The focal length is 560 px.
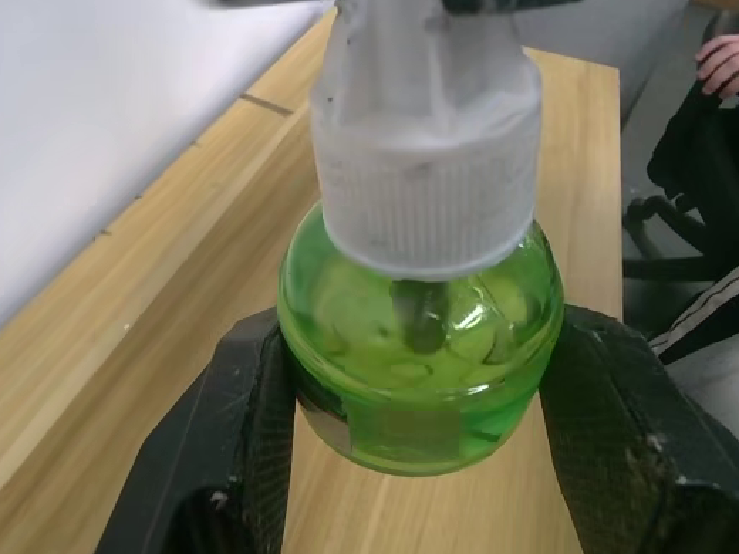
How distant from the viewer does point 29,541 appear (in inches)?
7.78

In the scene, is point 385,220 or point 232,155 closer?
point 385,220

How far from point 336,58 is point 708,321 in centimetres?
91.6

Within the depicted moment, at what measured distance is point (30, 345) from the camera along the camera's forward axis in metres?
0.25

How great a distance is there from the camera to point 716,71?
76.5 cm

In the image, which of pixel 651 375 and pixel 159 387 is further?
pixel 159 387

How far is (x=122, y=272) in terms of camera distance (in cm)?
28.8

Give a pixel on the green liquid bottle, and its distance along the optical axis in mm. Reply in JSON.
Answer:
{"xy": [417, 352], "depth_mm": 70}

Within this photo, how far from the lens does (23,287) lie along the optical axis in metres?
0.28

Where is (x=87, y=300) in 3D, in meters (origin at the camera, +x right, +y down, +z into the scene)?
(-0.138, 0.011, 0.273)

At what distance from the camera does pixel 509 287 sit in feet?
0.24

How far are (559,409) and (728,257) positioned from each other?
2.940 ft

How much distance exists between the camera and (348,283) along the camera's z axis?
2.78 inches

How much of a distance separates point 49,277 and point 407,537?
221 millimetres

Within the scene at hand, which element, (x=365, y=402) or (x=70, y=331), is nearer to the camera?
(x=365, y=402)

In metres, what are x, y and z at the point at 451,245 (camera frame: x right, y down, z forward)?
(0.009, -0.004, 0.062)

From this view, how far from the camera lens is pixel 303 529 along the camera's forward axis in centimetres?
20.9

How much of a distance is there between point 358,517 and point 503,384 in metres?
0.16
